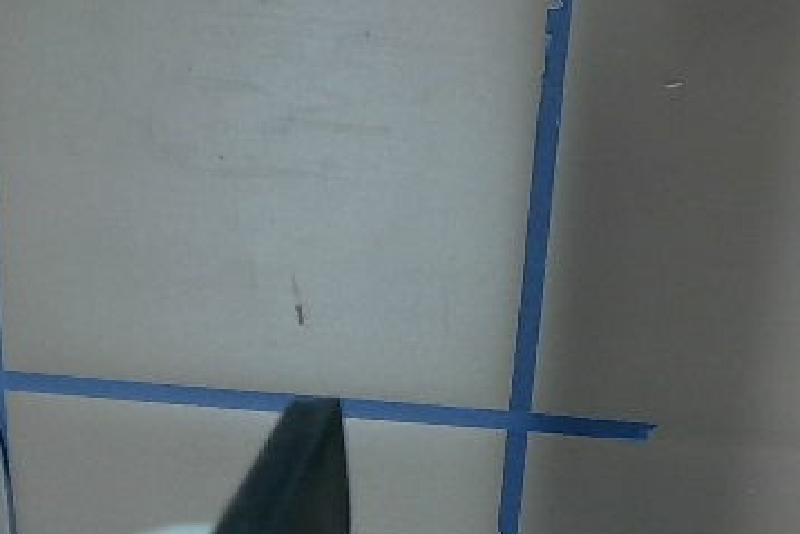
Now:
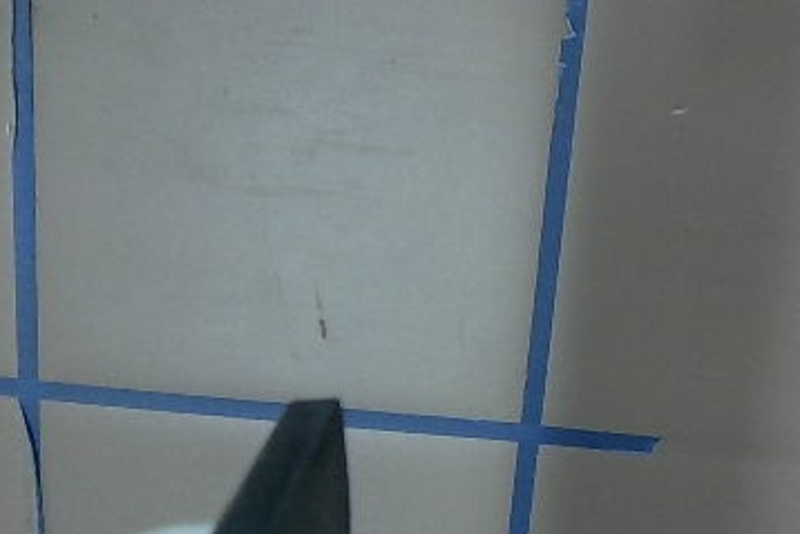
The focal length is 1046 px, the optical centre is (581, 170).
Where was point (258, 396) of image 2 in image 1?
[233, 385]
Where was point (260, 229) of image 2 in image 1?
[231, 212]
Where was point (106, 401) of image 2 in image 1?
[74, 391]
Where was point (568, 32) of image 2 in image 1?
[555, 1]
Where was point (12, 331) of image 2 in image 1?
out of view
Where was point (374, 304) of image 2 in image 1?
[353, 290]
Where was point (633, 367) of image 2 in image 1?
[626, 353]
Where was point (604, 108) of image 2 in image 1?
[594, 82]
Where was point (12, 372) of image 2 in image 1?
out of view
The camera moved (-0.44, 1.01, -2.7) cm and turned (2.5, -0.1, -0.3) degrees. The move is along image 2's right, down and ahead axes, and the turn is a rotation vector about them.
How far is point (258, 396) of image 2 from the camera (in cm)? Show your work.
Match in image 1: (233, 385)
Lens distortion: small
Corrected for the turn = (233, 385) rotated by (-2.5, 0.1, 0.3) degrees = (230, 431)
Parallax in y = 431 − 396 = 35 px
Pixels from centre = 431 − 170 = 261 px
Depth = (focal length × move down − pixels from centre × move ahead) ÷ parallax = (1046 × 1.01 − 261 × (-2.7)) ÷ 35 = (1056.46 − (-704.7)) ÷ 35 = 1761.16 ÷ 35 = 50.3 cm
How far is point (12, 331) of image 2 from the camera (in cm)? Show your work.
Match in image 1: out of view, so can't triangulate
Estimated depth ≈ 48.7 cm
